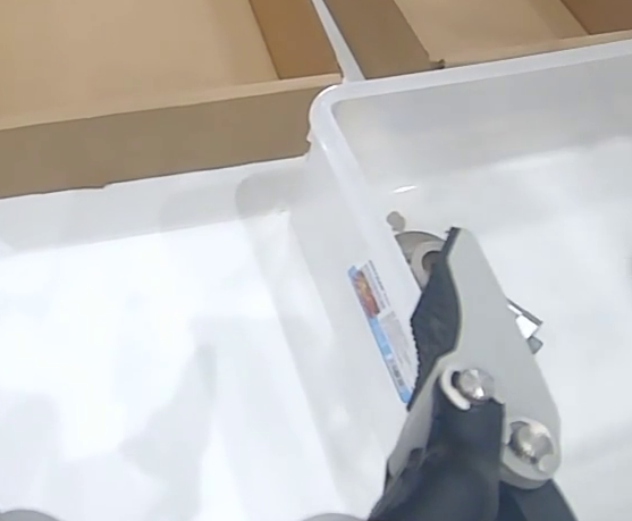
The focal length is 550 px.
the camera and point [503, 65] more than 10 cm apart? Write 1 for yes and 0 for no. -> 1
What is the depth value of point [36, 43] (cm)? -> About 31.8 cm
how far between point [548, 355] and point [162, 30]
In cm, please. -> About 30.7 cm
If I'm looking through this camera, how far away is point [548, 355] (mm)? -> About 343 mm
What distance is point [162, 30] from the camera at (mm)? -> About 354 mm
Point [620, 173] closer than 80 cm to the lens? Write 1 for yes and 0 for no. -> 1
